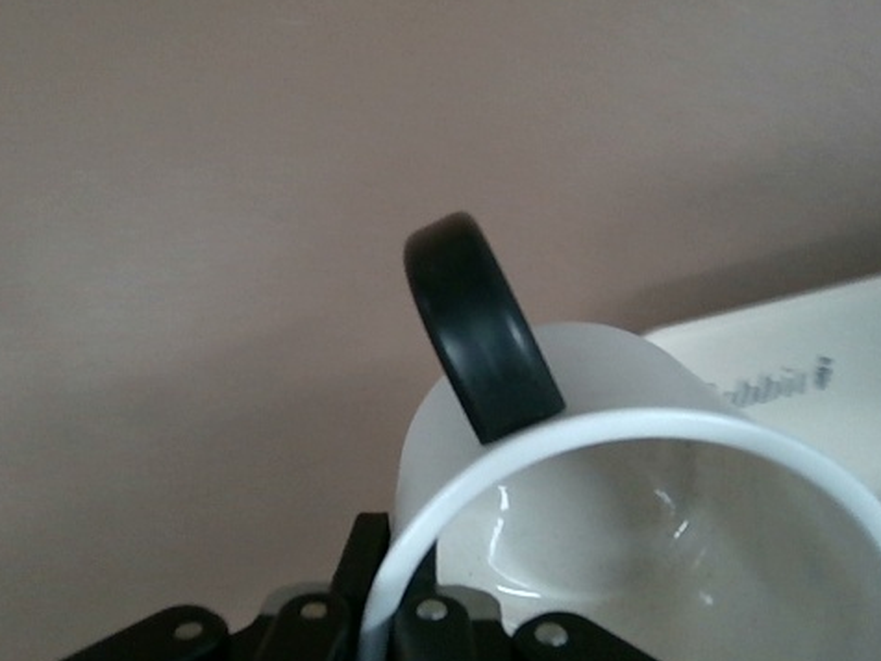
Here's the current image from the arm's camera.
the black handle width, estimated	0.015 m
